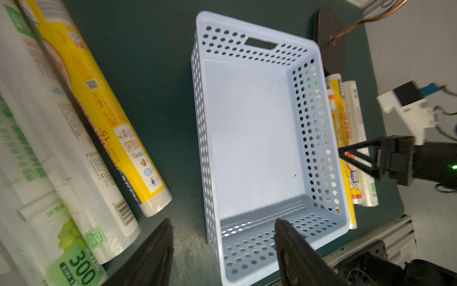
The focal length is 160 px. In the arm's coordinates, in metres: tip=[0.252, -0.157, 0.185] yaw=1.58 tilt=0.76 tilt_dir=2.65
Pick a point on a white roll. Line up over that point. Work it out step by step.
White roll: at (46, 118)
Spot straight below the gripper: (180, 194)
Offset right in the image ≈ -0.147 m
Offset up in the image ≈ 0.084 m
Image right, in the arm's axes = (cos(yaw), sin(yaw)) = (cos(1.58), sin(1.58)) = (-0.009, 1.000)
Image up, in the arm's axes = (-sin(yaw), cos(yaw)) = (-1.000, -0.009)
Move = offset right × image right + offset up × image up = -0.147 × (-0.009, 1.000) + 0.084 × (-1.000, -0.009) = (-0.083, -0.148) m
New position = tip + move = (0.252, -0.157) + (-0.083, -0.148) = (0.169, -0.305) m
Length of the move = √((-0.083)² + (-0.148)²) = 0.170 m
Already lined up (within 0.02 m)? 0.170 ≥ 0.02, so no
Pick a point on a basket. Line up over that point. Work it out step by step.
Basket: at (270, 159)
Spot straight below the gripper: (180, 194)
Offset right in the image ≈ 0.179 m
Offset up in the image ≈ 0.056 m
Image right, in the arm's axes = (cos(yaw), sin(yaw)) = (cos(1.58), sin(1.58)) = (-0.009, 1.000)
Image up, in the arm's axes = (-sin(yaw), cos(yaw)) = (-1.000, -0.009)
Move = offset right × image right + offset up × image up = 0.179 × (-0.009, 1.000) + 0.056 × (-1.000, -0.009) = (-0.058, 0.178) m
New position = tip + move = (0.252, -0.157) + (-0.058, 0.178) = (0.194, 0.021) m
Length of the move = √((-0.058)² + 0.178²) = 0.187 m
Already lined up (within 0.02 m)? 0.187 ≥ 0.02, so no
